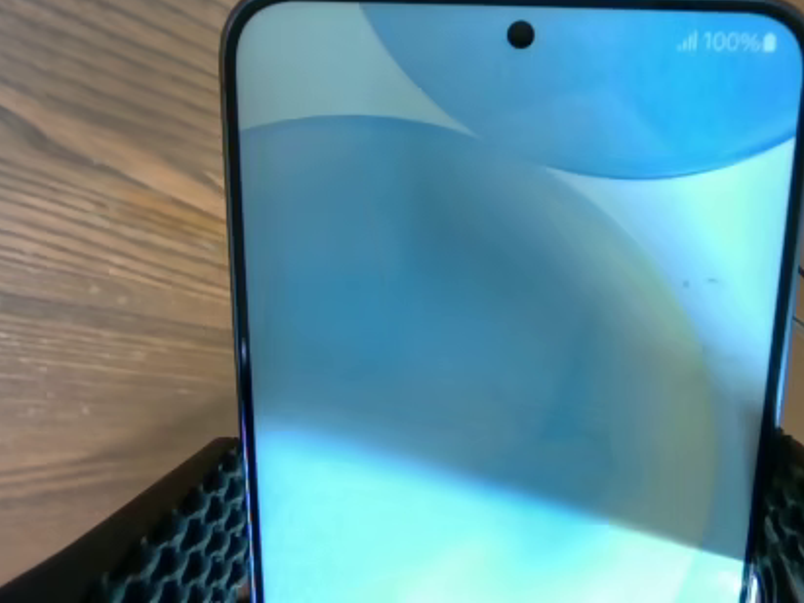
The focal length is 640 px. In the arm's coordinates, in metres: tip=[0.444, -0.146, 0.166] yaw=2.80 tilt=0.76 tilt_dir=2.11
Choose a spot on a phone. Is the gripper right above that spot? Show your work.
Phone: pixel (516, 155)
Spot straight below the gripper: (479, 477)
Error right in the image ≈ 0.021 m
Error up in the image ≈ 0.038 m
Image right, in the arm's axes = (cos(yaw), sin(yaw)) = (cos(2.80), sin(2.80)) = (-0.942, 0.335)
Image up, in the arm's axes = (-sin(yaw), cos(yaw)) = (-0.335, -0.942)
Move = error right * image right + error up * image up = 0.021 * (-0.942, 0.335) + 0.038 * (-0.335, -0.942) = (-0.033, -0.029) m
New position = tip + move = (0.444, -0.146) + (-0.033, -0.029) = (0.411, -0.175) m
Distance to move = sqrt((-0.033)^2 + (-0.029)^2) = 0.044 m
Lined up (within 0.02 m)? 0.044 >= 0.02, so no
